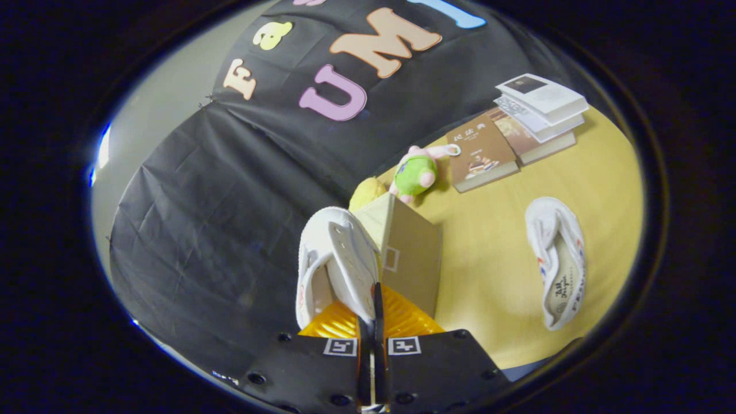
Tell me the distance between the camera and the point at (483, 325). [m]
0.211

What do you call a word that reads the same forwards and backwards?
A palindrome

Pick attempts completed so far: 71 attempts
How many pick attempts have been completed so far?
So far, 71 attempts have been completed.

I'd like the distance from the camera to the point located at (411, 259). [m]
0.300

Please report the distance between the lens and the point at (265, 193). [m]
0.886

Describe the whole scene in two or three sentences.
A gripper with orange fingers reaches over a yellow tabletop where there are a pair of white shoes, a box, several books and a green and pink plush toy. Behind the table hangs a black cloth decorated with large colorful letters. The view is round, with dark edges, as if through a fisheye lens.

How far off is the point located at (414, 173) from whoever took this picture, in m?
0.470

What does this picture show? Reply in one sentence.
It shows a fisheye view of a robotic gripper working among everyday items on a yellow surface in front of a black cloth.

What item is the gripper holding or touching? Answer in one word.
Shoe

